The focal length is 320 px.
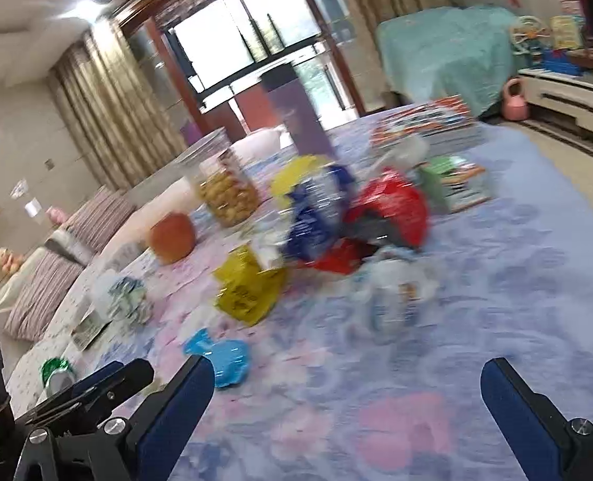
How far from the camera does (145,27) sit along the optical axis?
2092 millimetres

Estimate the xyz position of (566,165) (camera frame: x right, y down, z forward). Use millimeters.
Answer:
(1048, -333, 921)

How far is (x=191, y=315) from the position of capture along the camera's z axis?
1.116 feet

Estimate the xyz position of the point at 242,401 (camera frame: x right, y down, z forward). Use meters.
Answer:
(-0.042, 0.113, 0.207)

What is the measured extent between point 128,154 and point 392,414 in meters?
2.858

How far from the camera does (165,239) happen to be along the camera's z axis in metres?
0.501

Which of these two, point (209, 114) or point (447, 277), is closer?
point (447, 277)

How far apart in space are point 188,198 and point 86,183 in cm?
143.1

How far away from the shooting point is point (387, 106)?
7.676 feet

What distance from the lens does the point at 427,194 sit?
291mm

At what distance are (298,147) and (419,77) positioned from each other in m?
1.585

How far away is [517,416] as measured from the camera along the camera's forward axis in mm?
65

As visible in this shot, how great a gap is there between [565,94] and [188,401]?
166.5 centimetres

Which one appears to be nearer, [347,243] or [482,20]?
[347,243]

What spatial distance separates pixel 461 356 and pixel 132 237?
1.844 m

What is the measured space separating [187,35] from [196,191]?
3687mm

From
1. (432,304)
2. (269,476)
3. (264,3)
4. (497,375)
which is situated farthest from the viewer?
(264,3)

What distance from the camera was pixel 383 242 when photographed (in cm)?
23.6

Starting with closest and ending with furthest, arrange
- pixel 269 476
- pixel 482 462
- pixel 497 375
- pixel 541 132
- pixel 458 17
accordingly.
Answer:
pixel 497 375
pixel 482 462
pixel 269 476
pixel 541 132
pixel 458 17

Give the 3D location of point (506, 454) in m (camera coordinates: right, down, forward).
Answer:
(0.091, 0.096, 0.098)

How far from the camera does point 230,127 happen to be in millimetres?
3577

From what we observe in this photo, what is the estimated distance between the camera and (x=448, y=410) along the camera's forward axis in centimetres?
13.3
